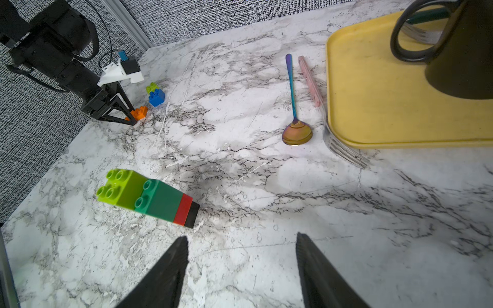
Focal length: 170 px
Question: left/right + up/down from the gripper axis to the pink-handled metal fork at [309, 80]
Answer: Right 10.7cm and up 5.6cm

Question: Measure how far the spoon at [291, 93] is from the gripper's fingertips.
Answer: 24.9cm

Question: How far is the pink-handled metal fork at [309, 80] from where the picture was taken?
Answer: 27.5cm

